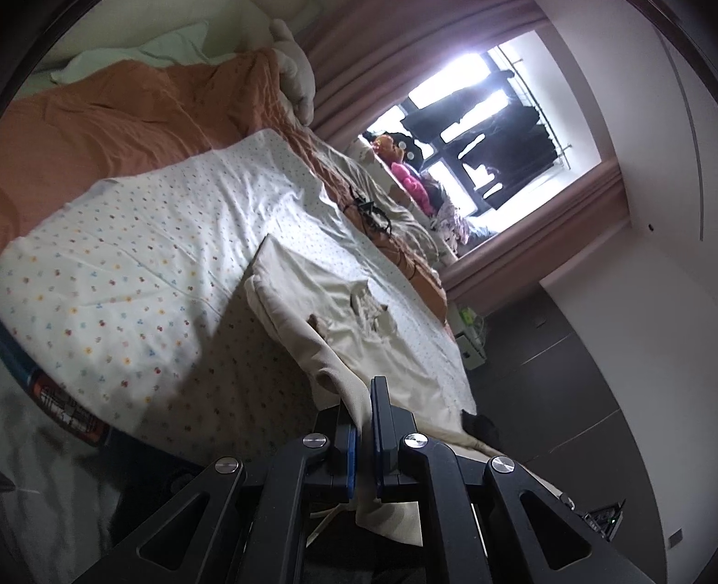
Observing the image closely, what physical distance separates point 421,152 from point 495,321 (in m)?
1.580

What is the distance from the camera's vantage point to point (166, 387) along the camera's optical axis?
0.240 metres

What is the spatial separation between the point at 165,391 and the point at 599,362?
2.187 m

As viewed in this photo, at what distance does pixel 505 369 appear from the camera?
6.161ft

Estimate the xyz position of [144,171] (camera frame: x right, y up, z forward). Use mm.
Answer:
(-383, 225, 369)

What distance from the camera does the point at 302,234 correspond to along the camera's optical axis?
0.755 m

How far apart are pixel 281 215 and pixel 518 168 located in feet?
6.867

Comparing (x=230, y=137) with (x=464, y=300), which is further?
(x=464, y=300)

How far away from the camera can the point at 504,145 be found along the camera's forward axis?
1846mm

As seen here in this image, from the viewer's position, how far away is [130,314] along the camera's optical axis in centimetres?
24.4

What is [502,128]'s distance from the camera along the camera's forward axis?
5.922 ft

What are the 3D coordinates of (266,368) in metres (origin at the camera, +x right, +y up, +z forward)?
(-0.131, -0.106, 0.377)

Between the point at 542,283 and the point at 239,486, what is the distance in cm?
264.7

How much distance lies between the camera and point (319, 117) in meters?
1.482

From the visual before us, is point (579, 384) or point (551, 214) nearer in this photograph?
point (579, 384)

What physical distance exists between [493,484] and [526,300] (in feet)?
8.216

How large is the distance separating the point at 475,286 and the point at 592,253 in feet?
4.045

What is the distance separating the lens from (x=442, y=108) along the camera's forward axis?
1.734 meters

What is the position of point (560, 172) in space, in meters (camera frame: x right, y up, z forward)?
(2.033, 1.257, 2.178)

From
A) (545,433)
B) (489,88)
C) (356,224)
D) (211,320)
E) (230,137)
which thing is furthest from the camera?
(489,88)

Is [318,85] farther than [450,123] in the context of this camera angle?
No

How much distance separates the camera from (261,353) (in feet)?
1.268

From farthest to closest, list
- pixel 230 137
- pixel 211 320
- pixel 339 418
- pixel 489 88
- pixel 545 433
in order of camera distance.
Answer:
pixel 489 88 > pixel 545 433 > pixel 230 137 > pixel 211 320 > pixel 339 418
